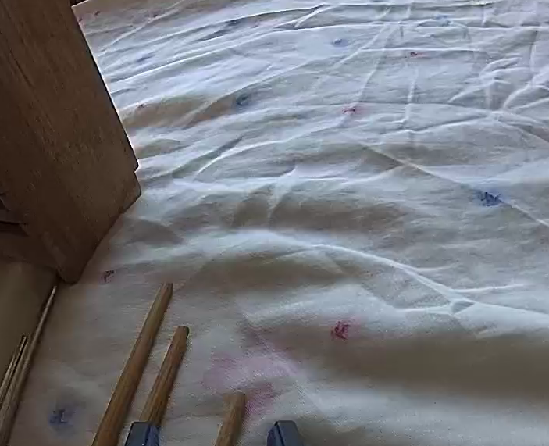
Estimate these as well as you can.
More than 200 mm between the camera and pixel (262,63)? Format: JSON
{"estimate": true}
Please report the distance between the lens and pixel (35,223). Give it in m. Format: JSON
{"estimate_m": 0.163}
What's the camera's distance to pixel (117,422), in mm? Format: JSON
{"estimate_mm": 131}
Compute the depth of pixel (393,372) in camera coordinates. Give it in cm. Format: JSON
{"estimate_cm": 12.7}
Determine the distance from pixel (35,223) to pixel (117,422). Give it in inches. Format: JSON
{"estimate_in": 3.2}
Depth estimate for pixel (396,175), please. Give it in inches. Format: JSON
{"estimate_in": 7.3}
